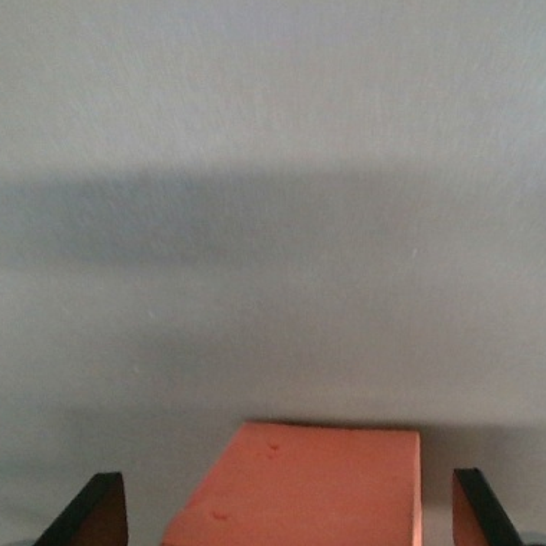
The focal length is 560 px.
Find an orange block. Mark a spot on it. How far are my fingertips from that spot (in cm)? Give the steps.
Where the fingertips would meet: at (290, 480), depth ≈ 16.4 cm
Orange block: at (302, 523), depth ≈ 13.4 cm
Ahead = object depth − fingertip depth = 13.4 − 16.4 = -3.0 cm
Right of the fingertips ≈ 0.5 cm
Down from the fingertips ≈ -0.1 cm
Total distance = √(ahead² + right² + down²) = √((-3.0)² + 0.5² + (-0.1)²) = 3.0 cm
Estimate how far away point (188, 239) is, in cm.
17.7
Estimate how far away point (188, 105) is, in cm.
16.8
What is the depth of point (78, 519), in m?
0.124
